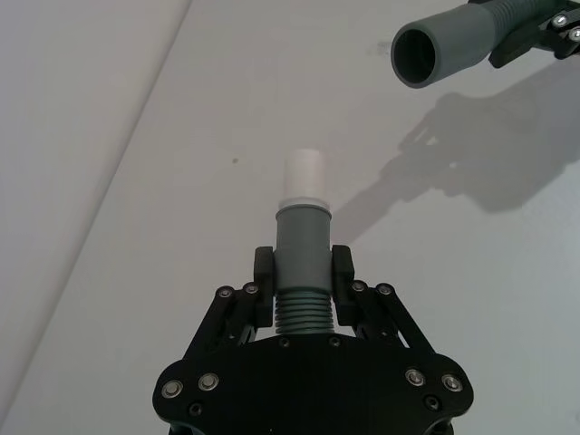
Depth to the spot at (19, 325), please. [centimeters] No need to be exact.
35cm or so.
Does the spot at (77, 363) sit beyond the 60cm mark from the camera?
No.
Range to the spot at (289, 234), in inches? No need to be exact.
6in or so.
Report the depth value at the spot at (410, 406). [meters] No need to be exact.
It's about 0.09m away.
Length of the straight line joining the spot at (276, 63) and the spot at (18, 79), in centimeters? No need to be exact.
My estimate is 23cm.
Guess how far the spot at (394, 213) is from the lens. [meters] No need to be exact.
The spot at (394, 213) sits about 0.27m away.
